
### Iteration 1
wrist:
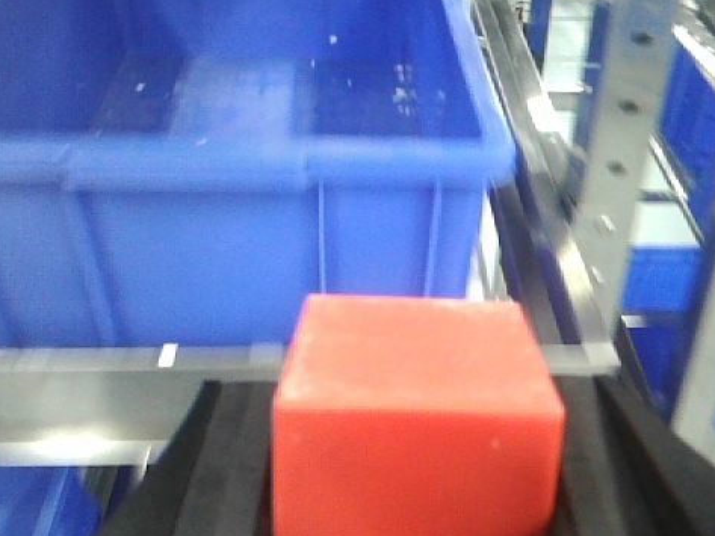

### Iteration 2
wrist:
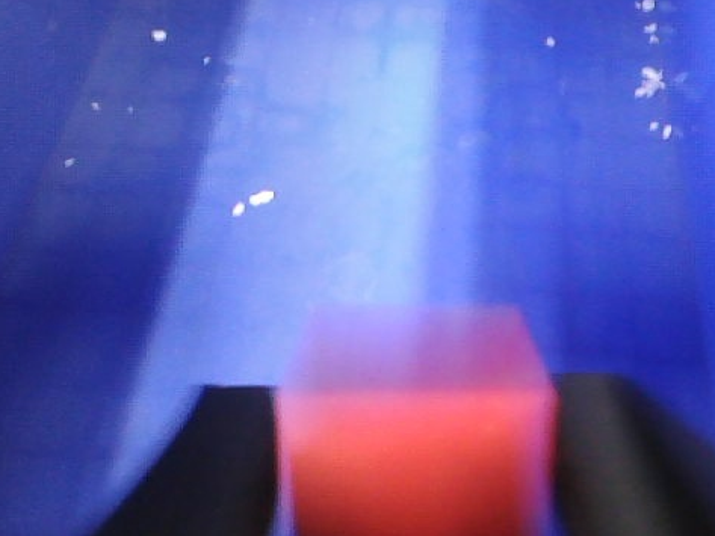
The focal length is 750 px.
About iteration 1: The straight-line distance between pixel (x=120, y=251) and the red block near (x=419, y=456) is 15 inches.
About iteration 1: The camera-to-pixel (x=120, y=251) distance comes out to 18 inches.
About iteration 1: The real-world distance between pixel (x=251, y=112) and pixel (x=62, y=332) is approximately 13 inches.
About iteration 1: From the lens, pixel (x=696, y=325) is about 24 inches away.
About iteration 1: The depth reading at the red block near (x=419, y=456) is 4 inches.
